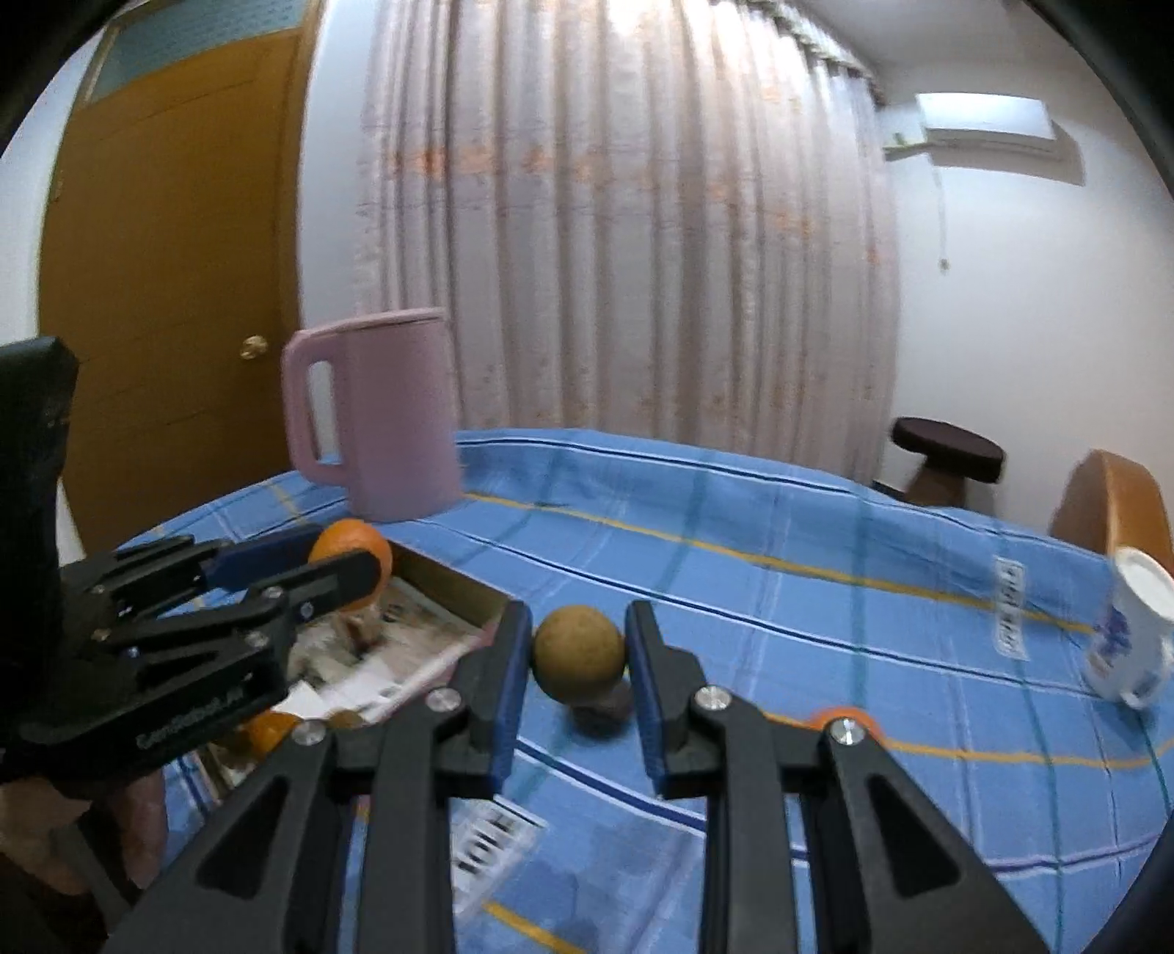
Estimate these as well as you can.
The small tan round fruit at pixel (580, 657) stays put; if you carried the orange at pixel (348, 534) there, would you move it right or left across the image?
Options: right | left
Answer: right
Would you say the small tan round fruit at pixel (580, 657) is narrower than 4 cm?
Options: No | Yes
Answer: Yes
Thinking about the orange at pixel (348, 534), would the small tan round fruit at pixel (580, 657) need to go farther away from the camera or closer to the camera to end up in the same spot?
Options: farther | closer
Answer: farther
